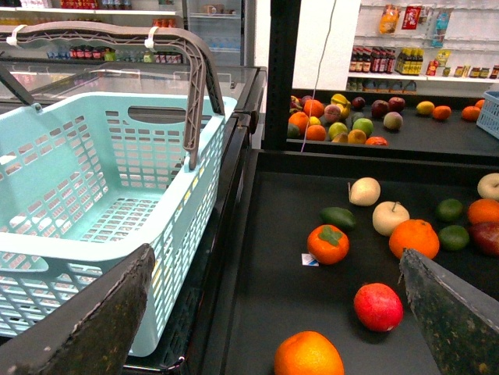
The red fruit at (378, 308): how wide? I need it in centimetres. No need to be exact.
7 cm
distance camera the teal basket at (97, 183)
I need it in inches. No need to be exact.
22 in.
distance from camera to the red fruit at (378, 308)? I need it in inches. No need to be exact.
Estimated at 20 in.
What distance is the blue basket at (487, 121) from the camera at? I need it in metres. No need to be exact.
Looks like 1.40 m.
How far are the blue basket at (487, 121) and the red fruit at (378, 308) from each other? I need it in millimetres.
I'd say 1345 mm.
